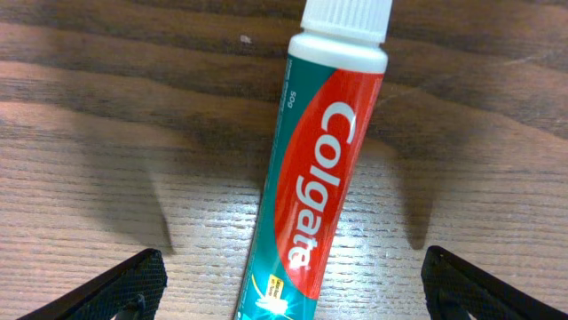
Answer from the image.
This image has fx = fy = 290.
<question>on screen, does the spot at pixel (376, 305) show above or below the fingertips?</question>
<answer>below</answer>
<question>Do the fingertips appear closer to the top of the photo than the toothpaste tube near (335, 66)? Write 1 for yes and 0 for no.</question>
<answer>0</answer>
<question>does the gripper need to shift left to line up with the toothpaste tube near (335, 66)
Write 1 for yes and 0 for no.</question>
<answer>0</answer>
